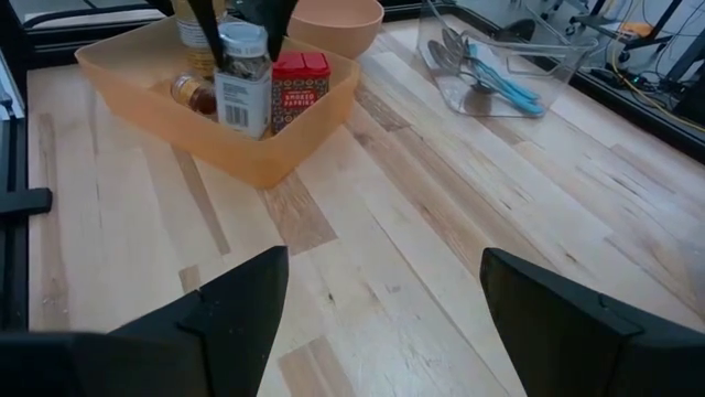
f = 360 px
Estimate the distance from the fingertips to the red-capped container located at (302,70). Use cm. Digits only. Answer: 30.4
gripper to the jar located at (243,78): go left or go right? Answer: left
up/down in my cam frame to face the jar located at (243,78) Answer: up
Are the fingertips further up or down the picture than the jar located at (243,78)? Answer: down
